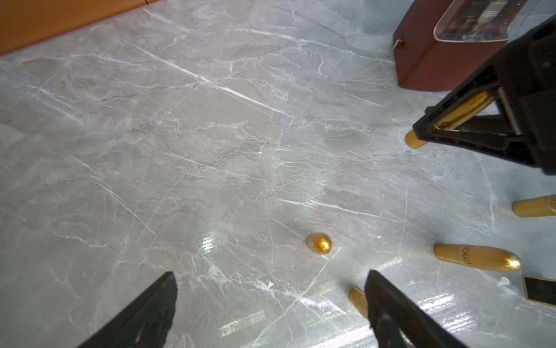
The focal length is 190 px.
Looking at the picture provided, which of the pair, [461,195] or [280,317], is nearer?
[280,317]

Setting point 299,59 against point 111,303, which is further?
point 299,59

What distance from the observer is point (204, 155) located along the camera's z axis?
0.28m

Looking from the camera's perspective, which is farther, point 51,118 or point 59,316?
point 51,118

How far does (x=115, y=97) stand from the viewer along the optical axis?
32.1cm

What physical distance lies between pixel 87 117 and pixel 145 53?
13.9 cm

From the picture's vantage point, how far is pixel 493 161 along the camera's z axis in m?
0.24

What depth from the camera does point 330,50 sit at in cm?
31.4

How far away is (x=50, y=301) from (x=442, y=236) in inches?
18.61

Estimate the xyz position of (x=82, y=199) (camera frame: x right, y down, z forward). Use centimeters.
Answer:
(-26.5, 3.8, 27.3)

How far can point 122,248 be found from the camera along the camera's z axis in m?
0.25

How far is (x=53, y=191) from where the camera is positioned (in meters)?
0.28

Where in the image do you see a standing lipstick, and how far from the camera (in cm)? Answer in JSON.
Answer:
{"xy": [319, 243], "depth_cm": 16.6}

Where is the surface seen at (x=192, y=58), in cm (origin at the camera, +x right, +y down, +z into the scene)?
(-13.6, -17.8, 33.3)

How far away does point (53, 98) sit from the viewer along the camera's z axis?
1.089 feet

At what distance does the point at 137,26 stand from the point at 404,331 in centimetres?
52.3

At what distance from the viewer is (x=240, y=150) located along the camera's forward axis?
27.5 centimetres

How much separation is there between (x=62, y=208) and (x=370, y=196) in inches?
16.37
